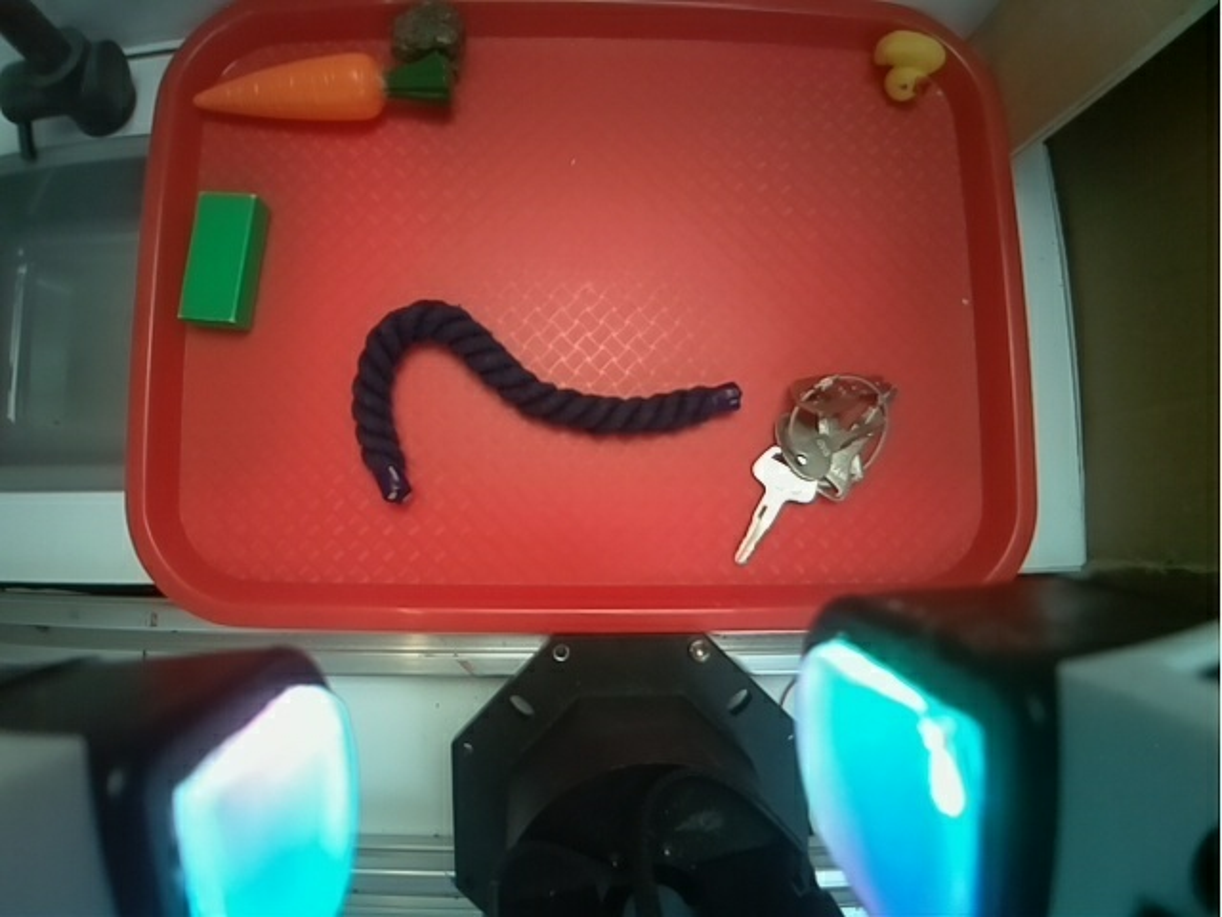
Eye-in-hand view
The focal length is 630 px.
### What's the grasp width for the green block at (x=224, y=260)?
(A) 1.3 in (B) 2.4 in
A

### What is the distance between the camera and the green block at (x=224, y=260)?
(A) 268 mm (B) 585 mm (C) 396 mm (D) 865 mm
A

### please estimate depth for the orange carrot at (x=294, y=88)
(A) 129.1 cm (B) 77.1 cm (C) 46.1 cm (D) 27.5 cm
D

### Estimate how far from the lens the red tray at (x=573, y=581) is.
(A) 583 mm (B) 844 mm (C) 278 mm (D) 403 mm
C

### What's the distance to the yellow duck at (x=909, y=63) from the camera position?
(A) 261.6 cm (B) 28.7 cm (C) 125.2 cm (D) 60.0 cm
B

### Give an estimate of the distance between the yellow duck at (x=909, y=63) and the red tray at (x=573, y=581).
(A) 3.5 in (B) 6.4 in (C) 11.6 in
C

